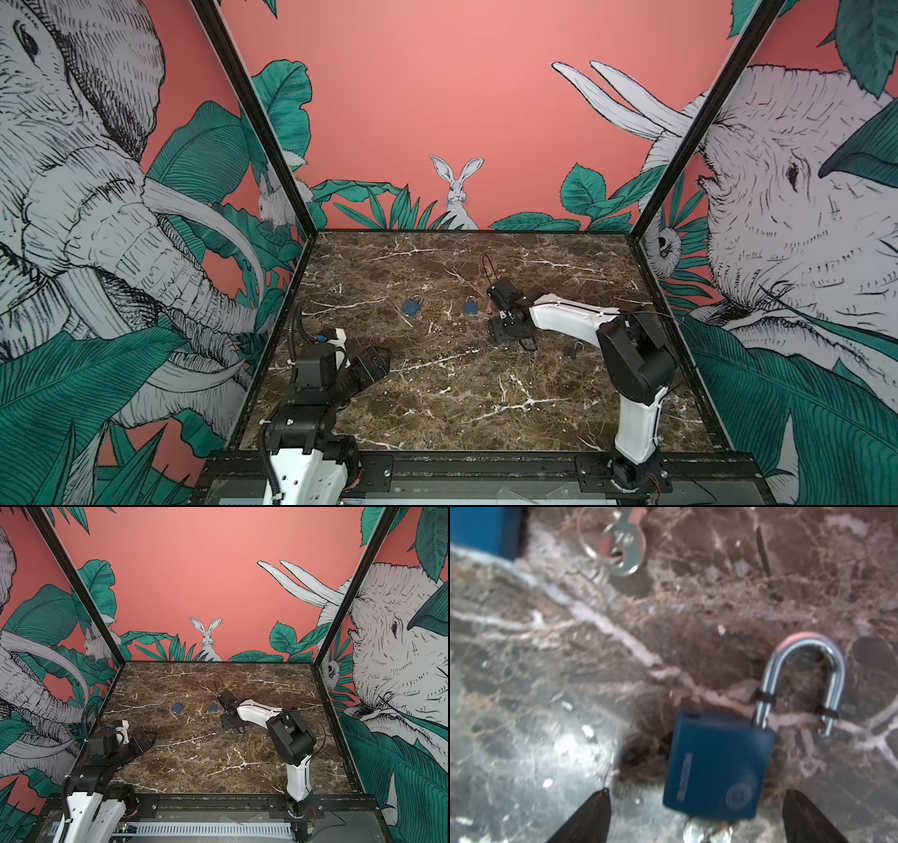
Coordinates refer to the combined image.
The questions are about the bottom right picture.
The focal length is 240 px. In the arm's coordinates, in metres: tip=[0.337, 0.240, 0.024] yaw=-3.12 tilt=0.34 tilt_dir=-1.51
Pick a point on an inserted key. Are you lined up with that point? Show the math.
Inserted key: pixel (707, 841)
Spot straight below the gripper: (692, 804)
Offset right in the image ≈ 0.005 m
Offset up in the image ≈ -0.024 m
Image right, in the arm's axes = (cos(yaw), sin(yaw)) = (cos(-3.12), sin(-3.12)) = (-1.000, -0.022)
Image up, in the arm's axes = (-sin(yaw), cos(yaw)) = (0.022, -1.000)
Move = offset right · image right + offset up · image up = 0.005 · (-1.000, -0.022) + (-0.024) · (0.022, -1.000) = (-0.006, 0.024) m
Goal = tip + move = (0.337, 0.240) + (-0.006, 0.024) = (0.331, 0.264) m
Length of the move = √((-0.006)² + 0.024²) = 0.025 m
Lined up (within 0.02 m)? 0.025 ≥ 0.02, so no
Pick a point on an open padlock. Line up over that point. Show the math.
Open padlock: pixel (715, 767)
Spot straight below the gripper: (692, 804)
Offset right in the image ≈ 0.007 m
Offset up in the image ≈ 0.018 m
Image right, in the arm's axes = (cos(yaw), sin(yaw)) = (cos(-3.12), sin(-3.12)) = (-1.000, -0.022)
Image up, in the arm's axes = (-sin(yaw), cos(yaw)) = (0.022, -1.000)
Move = offset right · image right + offset up · image up = 0.007 · (-1.000, -0.022) + 0.018 · (0.022, -1.000) = (-0.007, -0.018) m
Goal = tip + move = (0.337, 0.240) + (-0.007, -0.018) = (0.330, 0.222) m
Length of the move = √((-0.007)² + (-0.018)²) = 0.019 m
Lined up already (within 0.02 m)? 0.019 < 0.02, so yes
